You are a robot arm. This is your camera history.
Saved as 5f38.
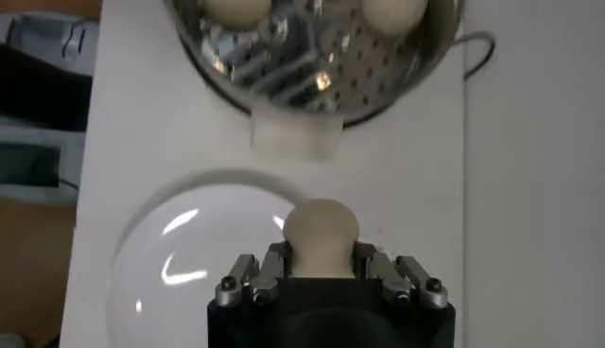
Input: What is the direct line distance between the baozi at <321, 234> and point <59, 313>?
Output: ~130.0 cm
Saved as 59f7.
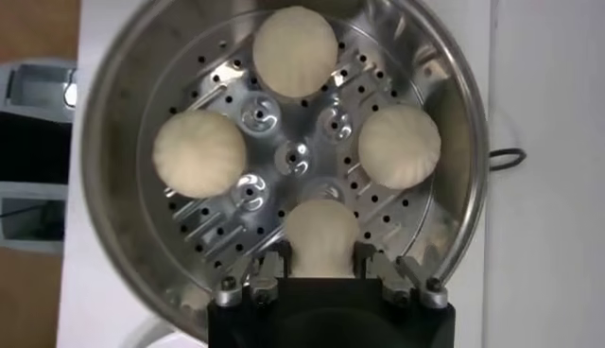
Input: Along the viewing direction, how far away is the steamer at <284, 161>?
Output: It's 28.9 cm away.
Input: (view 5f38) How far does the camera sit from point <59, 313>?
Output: 107.4 cm.
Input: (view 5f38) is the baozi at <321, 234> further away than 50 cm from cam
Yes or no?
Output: no
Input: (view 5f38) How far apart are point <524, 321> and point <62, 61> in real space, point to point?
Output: Looks like 129.3 cm.
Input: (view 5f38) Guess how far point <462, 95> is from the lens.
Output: I'd estimate 52.8 cm.
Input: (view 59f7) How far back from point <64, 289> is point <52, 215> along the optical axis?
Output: It's 47.6 cm deeper.
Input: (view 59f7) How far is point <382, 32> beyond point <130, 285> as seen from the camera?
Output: By about 7.0 cm.
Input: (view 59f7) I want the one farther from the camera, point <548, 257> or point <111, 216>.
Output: Probably point <548, 257>.
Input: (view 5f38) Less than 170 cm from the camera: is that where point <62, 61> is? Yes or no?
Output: yes
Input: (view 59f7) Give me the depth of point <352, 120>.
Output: 29.5 cm or so.
